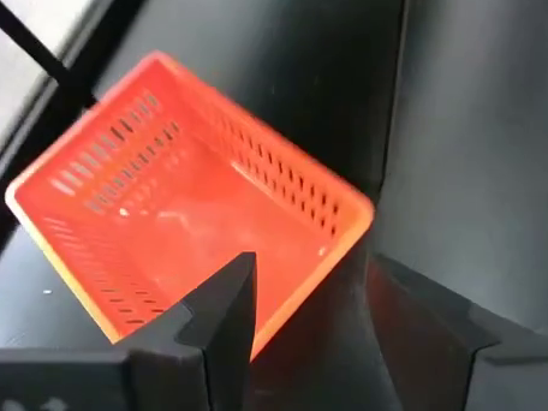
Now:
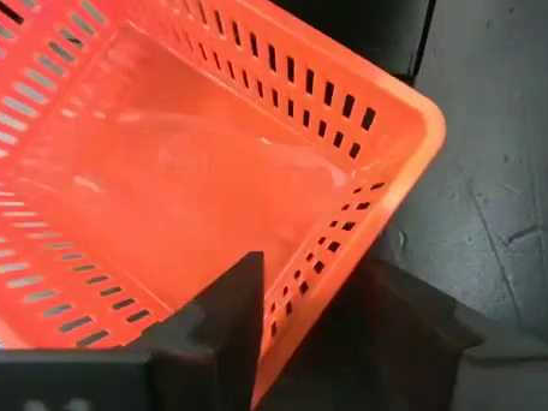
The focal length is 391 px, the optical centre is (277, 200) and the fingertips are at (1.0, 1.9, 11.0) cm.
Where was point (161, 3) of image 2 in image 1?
[213, 124]
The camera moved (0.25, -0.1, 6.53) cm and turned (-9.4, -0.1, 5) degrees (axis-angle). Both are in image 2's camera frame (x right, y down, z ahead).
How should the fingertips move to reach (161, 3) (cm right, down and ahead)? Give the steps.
Match in image 1: (213, 124)
Lens distortion: small
With the camera's turn undone = (213, 124) rotated by (9.4, 0.1, -5) degrees = (201, 61)
Parallax in y = 61 - 3 = 58 px
Pixels from centre = 61 - 200 = -139 px
Depth = (focal length × move down - pixels from centre × move ahead) / parallax = (391 × (-0.1) - (-139) × 6.53) / 58 = (-39.1 - (-907.67)) / 58 = 868.57 / 58 = 15.0 cm
Right of the camera ≈ -4.5 cm
Down from the camera ≈ -7.7 cm
From the fingertips = (right, down, depth) - fingertips = (-4.5, -7.7, 15.0) - (1.0, 1.9, 11.0) = (-5.5, -9.6, 4.0) cm
If I closed now, would that point be between the fingertips? no
